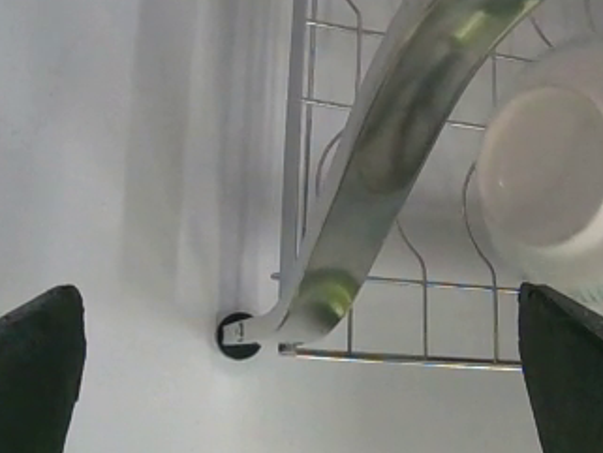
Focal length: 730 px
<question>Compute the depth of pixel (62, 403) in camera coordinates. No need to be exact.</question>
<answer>I'd estimate 0.14 metres.</answer>
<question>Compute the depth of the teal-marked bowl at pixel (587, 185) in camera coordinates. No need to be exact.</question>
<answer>I'd estimate 0.21 metres.</answer>
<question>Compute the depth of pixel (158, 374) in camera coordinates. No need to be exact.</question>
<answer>I'd estimate 0.36 metres.</answer>
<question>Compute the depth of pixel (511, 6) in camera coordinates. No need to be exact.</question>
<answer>I'd estimate 0.12 metres.</answer>
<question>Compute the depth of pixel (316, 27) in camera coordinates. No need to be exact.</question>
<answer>I'd estimate 0.42 metres.</answer>
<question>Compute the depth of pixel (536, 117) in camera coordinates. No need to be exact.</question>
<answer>I'd estimate 0.23 metres.</answer>
